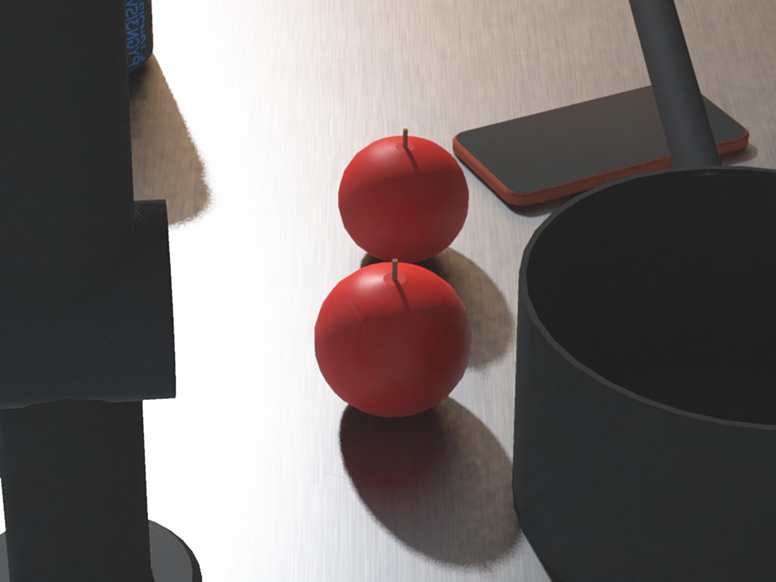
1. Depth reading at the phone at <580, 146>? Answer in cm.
128.0
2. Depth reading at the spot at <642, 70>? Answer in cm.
137.3
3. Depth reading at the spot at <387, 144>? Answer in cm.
117.3
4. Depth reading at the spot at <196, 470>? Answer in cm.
104.7
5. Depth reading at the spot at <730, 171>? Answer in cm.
105.5
